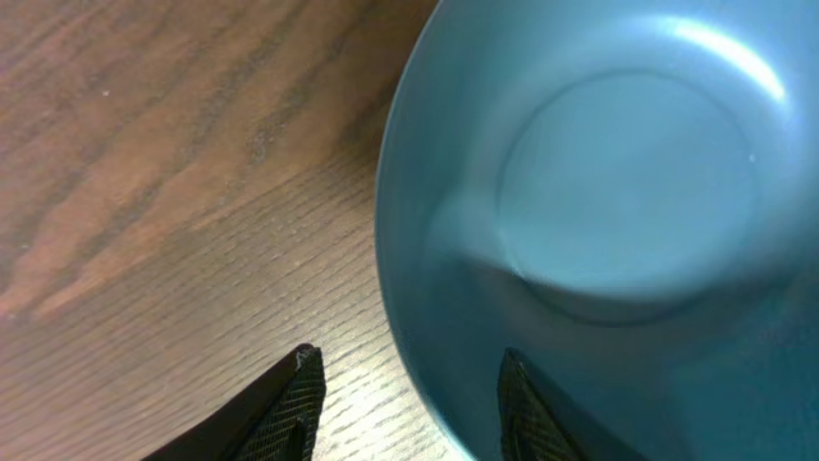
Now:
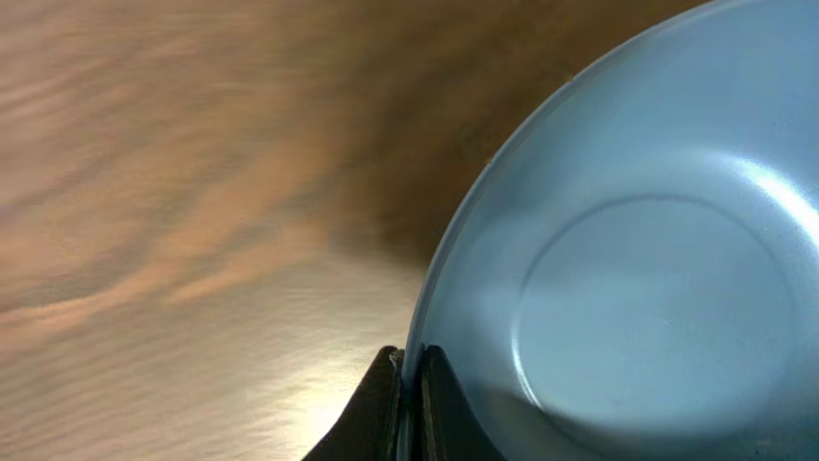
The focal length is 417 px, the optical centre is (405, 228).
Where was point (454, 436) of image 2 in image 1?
on the gripper
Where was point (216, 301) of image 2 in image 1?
[78, 307]
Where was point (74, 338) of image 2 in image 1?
out of view
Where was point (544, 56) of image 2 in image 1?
[321, 47]
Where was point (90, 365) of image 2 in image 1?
out of view
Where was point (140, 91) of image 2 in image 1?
out of view
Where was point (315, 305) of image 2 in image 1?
[163, 299]
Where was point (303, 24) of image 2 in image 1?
[105, 49]
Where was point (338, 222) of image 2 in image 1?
[169, 222]
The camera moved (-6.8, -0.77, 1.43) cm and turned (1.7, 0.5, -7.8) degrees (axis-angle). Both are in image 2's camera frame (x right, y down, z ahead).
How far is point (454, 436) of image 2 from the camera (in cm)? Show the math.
Match in image 1: it moves with the camera, so can't triangulate
Depth by eye ≈ 5.9 cm
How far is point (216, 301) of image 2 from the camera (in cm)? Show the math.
Match in image 1: (78, 307)
Lens distortion: small
Without the rotation = (78, 307) rotated by (-1.7, -0.5, 7.8) degrees = (62, 274)
Shift in x = 62 - 216 = -154 px
Pixels from centre = 62 - 405 = -343 px
Depth = (focal length · move right - pixels from centre · move ahead) / shift = (417 · (-6.8) - (-343) · 1.43) / (-154) = (-2835.6 - (-490.49)) / (-154) = -2345.11 / (-154) = 15.2 cm
